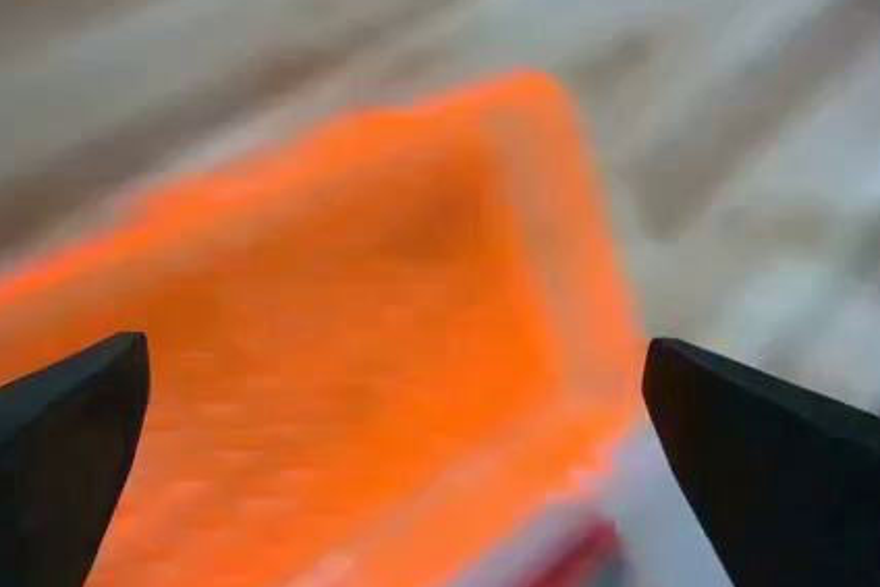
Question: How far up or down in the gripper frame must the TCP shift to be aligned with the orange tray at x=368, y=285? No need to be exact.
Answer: Down by 3 cm.

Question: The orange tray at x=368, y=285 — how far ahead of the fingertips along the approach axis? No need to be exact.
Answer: 11 cm.

